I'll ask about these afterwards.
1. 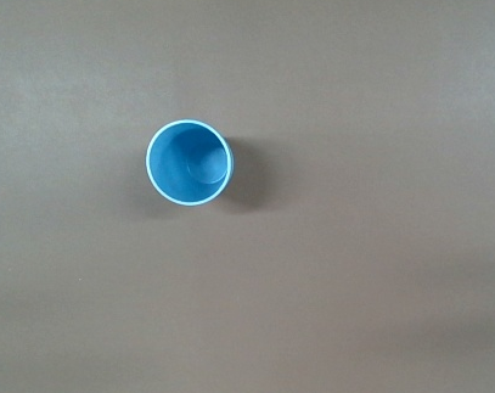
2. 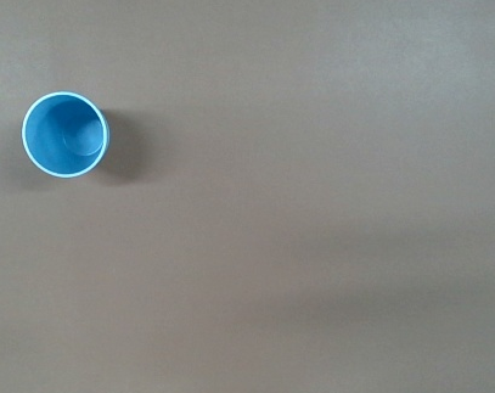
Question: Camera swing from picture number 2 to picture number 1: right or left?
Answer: left

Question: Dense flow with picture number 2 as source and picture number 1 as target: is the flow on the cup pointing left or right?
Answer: right

